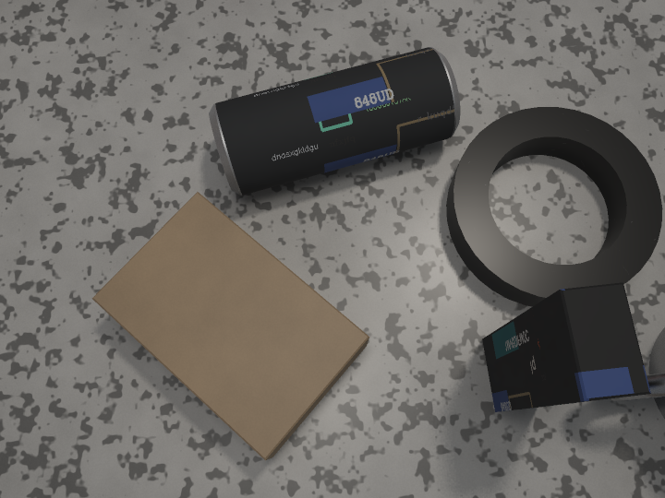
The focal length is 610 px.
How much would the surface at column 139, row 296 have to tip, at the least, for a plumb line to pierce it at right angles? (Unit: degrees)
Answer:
0 degrees
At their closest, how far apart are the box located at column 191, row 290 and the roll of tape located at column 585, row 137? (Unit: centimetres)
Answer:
7.4cm
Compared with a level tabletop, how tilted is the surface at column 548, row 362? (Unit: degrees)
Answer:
90 degrees
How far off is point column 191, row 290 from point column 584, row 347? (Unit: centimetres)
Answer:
18.9cm
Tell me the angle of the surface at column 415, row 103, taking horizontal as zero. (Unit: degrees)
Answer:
32 degrees
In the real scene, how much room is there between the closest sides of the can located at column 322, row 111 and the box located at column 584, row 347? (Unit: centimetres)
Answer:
11.3cm
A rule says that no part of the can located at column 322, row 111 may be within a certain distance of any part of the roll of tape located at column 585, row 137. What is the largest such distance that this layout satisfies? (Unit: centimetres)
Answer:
1.1cm
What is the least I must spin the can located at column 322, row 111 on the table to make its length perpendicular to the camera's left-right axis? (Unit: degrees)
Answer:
75 degrees
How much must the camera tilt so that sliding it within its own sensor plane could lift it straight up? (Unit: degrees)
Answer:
73 degrees
